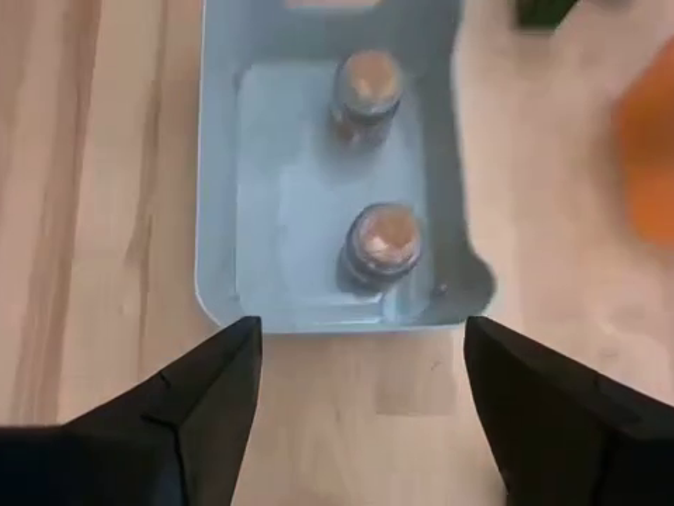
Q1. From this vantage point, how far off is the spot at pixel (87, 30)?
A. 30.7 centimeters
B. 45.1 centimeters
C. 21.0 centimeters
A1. A

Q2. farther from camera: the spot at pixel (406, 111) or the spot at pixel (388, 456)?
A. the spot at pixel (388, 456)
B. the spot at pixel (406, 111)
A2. B

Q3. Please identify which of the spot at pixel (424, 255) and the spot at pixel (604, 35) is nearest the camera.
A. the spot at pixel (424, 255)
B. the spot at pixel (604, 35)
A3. A

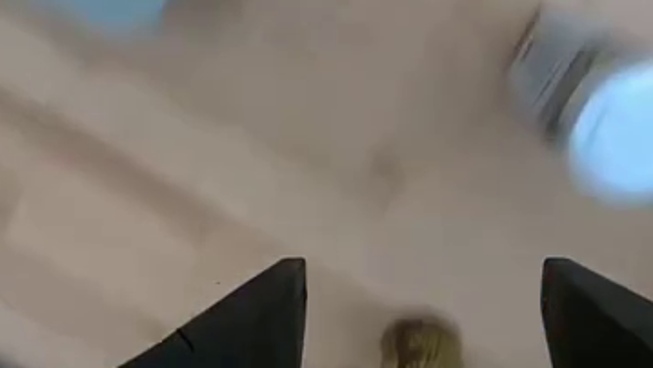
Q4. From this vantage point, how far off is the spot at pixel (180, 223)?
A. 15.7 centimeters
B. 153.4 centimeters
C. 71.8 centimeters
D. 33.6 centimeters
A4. D

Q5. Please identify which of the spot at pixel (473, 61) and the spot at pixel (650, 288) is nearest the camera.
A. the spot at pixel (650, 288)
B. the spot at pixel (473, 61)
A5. B

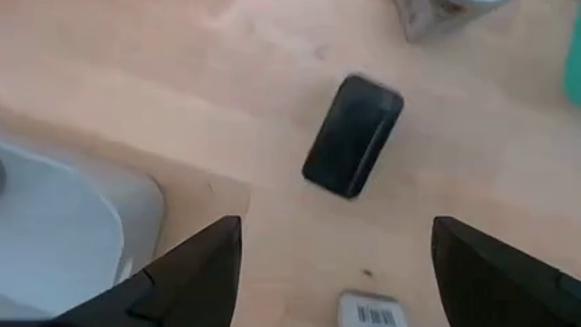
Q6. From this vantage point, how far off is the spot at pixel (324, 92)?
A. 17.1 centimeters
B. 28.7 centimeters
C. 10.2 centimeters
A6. B

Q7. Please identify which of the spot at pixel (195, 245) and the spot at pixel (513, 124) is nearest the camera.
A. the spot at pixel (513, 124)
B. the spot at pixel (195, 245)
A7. B

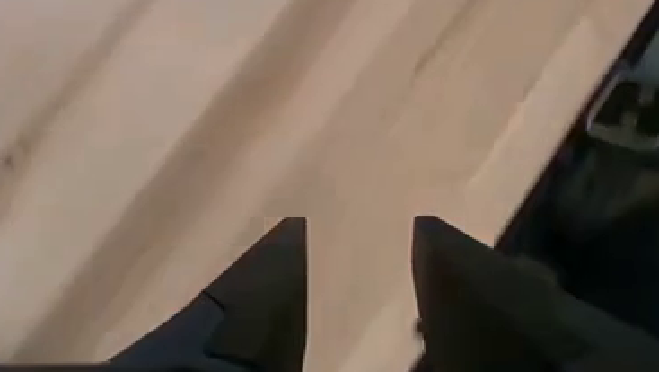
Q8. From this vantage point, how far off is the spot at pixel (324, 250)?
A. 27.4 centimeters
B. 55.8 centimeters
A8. A

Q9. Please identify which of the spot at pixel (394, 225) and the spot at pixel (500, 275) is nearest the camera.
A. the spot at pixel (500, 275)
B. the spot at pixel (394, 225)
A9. A

